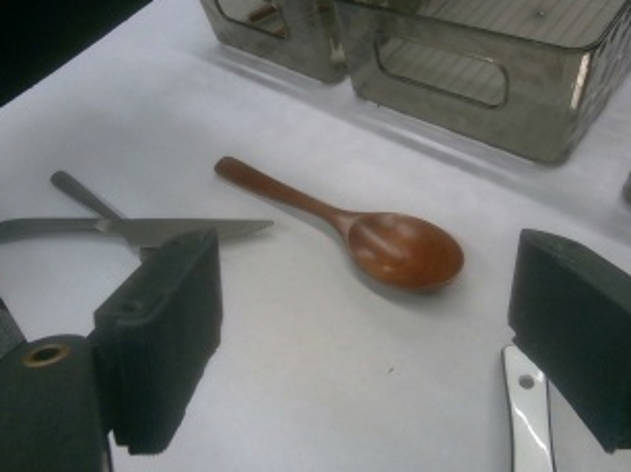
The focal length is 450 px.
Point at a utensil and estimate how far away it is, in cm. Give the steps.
Pixel: (524, 376)
Edges: (510, 410), (547, 406)
Size in pixels = √((547 - 510)² + (410 - 406)²) = 37 px
Physical size ≈ 1.4 cm
Distance = focal length · physical size / size in pixels = 450 · 1.4 / 37 = 17.0 cm
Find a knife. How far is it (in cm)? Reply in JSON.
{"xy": [147, 231], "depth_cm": 28.8}
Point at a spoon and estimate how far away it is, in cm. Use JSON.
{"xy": [403, 250], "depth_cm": 22.2}
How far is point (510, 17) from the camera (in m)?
0.33
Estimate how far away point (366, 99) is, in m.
0.32
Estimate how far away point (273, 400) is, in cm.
21.3
